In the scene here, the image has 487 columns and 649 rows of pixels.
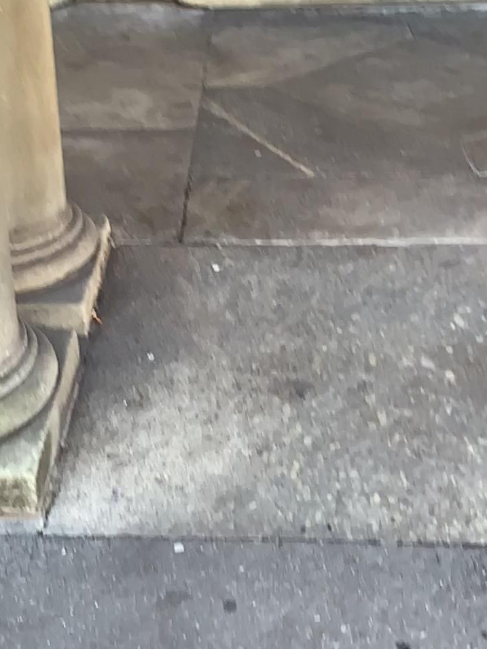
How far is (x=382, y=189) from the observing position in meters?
3.63

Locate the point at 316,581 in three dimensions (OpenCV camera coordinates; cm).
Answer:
(14, 49, 209)

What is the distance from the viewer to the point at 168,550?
7.07ft

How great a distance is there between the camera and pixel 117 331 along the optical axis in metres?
2.84

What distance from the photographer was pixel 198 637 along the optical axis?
1969 mm

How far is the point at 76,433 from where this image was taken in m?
2.47

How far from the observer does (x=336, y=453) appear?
2.42 metres

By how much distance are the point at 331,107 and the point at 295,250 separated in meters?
1.33

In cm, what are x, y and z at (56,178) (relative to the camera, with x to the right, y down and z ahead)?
(-50, -39, 282)

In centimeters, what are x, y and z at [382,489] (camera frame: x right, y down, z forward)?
(29, 35, 232)

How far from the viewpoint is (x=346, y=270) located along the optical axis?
10.3 ft

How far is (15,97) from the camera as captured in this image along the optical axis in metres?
2.35

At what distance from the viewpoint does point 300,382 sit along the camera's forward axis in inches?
104
